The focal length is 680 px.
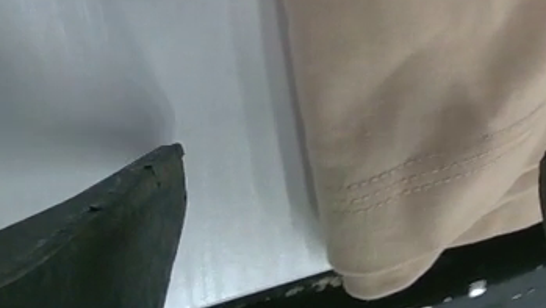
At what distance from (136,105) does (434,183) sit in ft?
0.263

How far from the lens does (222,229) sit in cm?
16.9

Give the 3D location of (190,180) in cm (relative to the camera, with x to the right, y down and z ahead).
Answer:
(-1.8, 0.6, 16.0)

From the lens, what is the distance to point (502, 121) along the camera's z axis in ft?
0.581

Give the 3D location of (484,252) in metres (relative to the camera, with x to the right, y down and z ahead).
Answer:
(0.063, 0.030, 0.199)

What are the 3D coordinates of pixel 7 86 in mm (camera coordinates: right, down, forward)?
(-52, -14, 141)

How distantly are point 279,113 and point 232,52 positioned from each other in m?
0.019

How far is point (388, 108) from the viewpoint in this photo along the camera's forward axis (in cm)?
16.6

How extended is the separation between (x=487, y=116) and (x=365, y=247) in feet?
0.157

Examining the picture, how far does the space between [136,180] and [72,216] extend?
19mm

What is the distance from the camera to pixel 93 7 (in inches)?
5.46

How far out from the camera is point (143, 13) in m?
0.142

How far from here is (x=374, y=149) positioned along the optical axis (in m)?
0.169

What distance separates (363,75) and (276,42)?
0.077ft

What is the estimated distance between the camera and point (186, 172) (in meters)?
0.159

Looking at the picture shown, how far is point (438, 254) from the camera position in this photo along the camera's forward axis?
0.182 m

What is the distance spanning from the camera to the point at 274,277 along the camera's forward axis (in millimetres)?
180

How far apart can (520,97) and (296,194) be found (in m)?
0.066

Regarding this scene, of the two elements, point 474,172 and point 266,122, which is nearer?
point 266,122
